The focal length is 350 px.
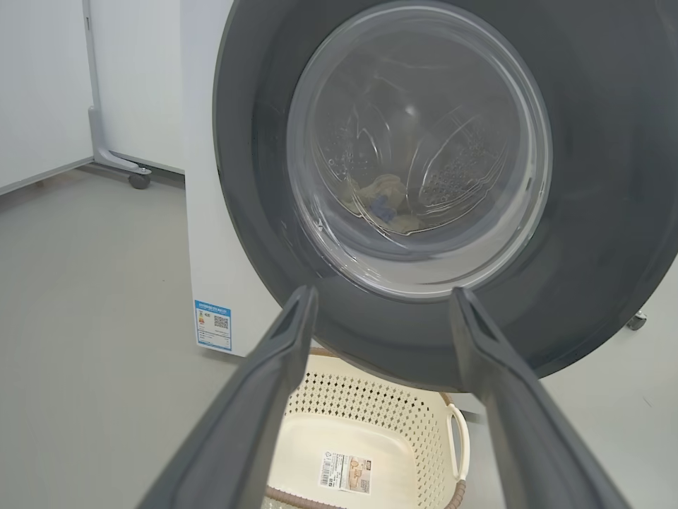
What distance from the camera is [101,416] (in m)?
0.592

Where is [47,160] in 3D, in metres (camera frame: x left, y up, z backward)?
(0.895, 0.292, -1.127)

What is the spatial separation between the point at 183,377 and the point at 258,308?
0.210 metres

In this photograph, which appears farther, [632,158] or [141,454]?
[141,454]

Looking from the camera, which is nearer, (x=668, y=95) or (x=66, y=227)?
(x=668, y=95)

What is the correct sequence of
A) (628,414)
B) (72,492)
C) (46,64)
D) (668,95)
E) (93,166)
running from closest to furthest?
(668,95) → (72,492) → (628,414) → (46,64) → (93,166)

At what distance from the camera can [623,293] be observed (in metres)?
0.238

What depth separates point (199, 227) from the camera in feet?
1.823

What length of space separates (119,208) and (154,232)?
0.199 metres

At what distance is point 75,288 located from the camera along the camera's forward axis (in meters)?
0.837

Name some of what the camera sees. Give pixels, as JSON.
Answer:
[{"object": "clothes", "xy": [383, 201]}]

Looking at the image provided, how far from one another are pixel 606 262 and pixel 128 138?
57.32 inches

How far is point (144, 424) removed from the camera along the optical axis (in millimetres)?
589

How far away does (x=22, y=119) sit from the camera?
1.000m

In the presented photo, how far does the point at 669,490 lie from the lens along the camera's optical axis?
57.0 cm

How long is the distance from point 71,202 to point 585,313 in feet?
4.646

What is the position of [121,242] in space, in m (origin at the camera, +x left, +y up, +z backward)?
(0.602, 0.035, -1.024)

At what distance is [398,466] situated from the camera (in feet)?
1.838
